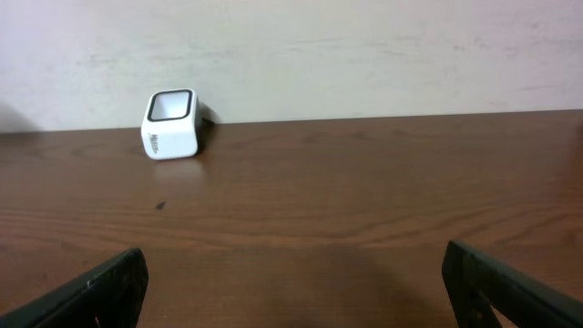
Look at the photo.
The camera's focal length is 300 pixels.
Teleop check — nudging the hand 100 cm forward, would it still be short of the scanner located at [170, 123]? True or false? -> false
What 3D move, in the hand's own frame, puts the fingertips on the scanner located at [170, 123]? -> 19.5 cm left, then 7.0 cm down, then 39.0 cm forward
